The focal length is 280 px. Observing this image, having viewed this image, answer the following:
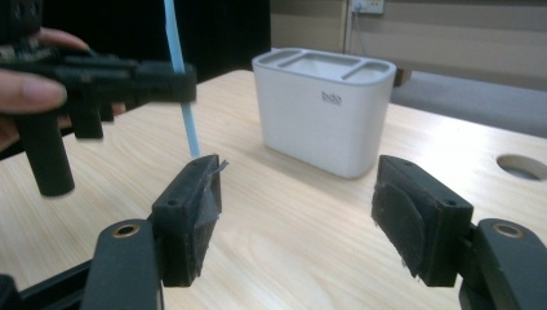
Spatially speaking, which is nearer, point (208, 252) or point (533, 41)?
point (208, 252)

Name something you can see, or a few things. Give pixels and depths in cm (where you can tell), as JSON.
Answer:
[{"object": "toothbrush", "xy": [190, 129]}, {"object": "holder", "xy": [323, 110], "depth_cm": 27.9}]

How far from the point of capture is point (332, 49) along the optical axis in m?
1.762

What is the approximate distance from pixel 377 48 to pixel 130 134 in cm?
154.0

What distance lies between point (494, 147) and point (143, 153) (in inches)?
17.93

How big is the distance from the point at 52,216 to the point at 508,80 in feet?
5.684

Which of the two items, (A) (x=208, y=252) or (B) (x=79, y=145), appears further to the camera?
(B) (x=79, y=145)

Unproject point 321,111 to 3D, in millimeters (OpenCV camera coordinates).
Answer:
(49, -43, 282)

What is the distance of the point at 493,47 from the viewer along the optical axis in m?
1.272

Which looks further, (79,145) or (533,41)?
(533,41)

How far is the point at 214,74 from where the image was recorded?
111.2cm

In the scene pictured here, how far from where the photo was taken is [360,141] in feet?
0.920

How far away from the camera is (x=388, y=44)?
5.080ft

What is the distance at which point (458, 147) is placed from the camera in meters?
0.353

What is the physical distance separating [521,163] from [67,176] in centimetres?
47.3

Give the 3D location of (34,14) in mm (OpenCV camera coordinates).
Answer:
(-163, -95, 190)

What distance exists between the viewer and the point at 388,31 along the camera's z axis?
4.948 ft

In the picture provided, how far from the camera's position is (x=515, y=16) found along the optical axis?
1.171m
